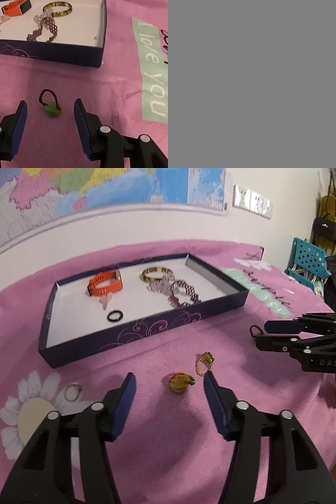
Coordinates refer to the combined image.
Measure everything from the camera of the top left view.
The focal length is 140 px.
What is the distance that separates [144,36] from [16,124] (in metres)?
0.22

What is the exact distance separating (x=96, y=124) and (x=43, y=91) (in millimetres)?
78

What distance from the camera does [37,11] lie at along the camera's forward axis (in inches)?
10.00

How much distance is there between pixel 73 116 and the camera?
0.432ft

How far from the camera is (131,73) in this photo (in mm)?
165

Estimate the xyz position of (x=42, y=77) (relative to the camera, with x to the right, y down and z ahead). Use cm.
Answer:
(-4.8, -0.7, 15.7)

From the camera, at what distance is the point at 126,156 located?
0.08 meters

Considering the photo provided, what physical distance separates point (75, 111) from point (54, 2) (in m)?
0.25

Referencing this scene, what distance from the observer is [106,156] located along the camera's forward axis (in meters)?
0.06

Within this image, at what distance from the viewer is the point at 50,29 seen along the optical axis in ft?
0.65

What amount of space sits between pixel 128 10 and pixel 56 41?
0.569 ft

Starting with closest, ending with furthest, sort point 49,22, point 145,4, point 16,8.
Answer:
1. point 49,22
2. point 16,8
3. point 145,4

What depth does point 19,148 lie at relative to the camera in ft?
0.35

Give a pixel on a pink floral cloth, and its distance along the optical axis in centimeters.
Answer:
(127, 54), 18.6 centimeters

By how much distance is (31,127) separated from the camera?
4.80 inches

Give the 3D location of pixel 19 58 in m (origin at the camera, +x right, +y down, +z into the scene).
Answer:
(-0.088, -0.035, 0.174)

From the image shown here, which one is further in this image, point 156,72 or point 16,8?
point 16,8

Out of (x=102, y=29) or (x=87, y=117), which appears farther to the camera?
(x=102, y=29)
